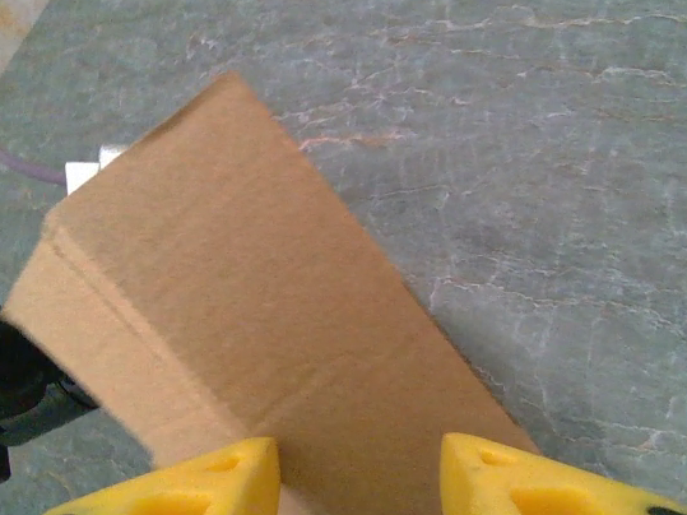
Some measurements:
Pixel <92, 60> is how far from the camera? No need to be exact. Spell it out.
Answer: fifty-four centimetres
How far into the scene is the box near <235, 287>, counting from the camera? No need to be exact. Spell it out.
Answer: ten centimetres
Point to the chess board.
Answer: not found
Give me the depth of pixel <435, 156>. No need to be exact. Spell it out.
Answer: thirty-four centimetres
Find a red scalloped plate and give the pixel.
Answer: can't see any red scalloped plate
